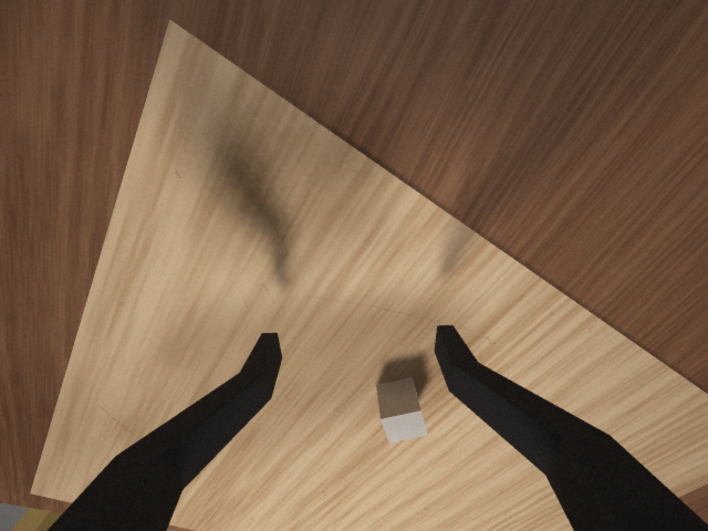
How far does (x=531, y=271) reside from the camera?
112mm

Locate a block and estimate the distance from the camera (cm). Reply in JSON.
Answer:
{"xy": [401, 410], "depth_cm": 12.3}

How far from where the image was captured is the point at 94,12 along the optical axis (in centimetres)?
7.4

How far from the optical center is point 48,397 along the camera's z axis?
0.449ft

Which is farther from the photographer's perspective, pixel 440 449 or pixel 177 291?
pixel 440 449

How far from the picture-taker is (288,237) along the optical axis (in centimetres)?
10.2

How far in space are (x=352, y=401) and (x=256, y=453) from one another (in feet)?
0.216

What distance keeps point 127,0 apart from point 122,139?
1.36 inches

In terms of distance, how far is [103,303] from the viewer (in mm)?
112

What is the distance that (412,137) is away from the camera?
0.296 ft

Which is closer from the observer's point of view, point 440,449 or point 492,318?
point 492,318

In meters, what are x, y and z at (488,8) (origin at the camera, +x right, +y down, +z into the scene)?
(0.035, -0.067, 0.076)

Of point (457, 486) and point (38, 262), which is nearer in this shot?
point (38, 262)

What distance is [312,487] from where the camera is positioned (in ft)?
0.582

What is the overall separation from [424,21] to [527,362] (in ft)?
0.449

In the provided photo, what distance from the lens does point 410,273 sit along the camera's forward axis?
0.111 meters

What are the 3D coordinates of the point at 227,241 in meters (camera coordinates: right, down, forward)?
(-0.044, -0.008, 0.102)
